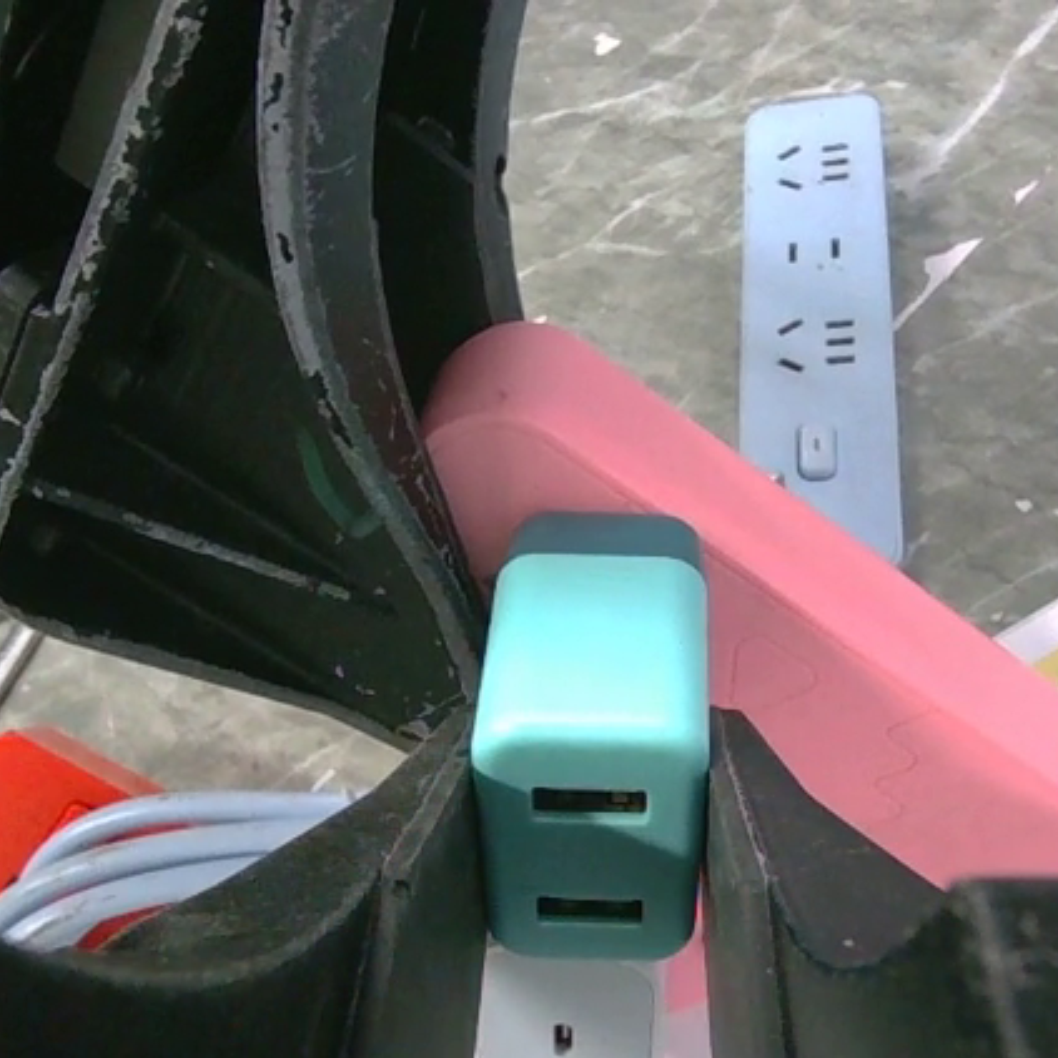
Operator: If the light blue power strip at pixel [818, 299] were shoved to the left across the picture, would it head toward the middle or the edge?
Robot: the middle
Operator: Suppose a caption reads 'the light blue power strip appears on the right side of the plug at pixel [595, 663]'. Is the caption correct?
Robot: yes
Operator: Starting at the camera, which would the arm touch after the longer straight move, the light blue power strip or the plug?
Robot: the light blue power strip
